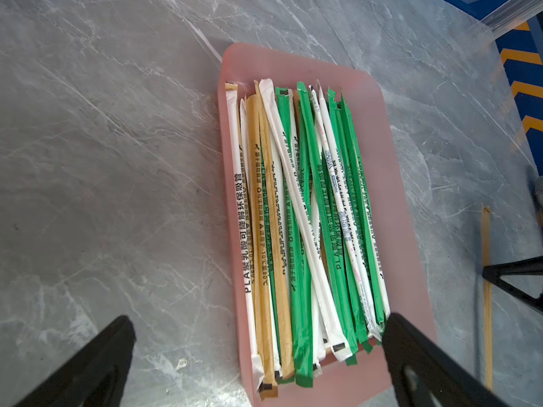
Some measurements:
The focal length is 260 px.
With respect to the fingers, the pink storage box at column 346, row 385 is located on the right.
Only counting the approach direction, the pink storage box is forward of the fingertip plane by 58mm.
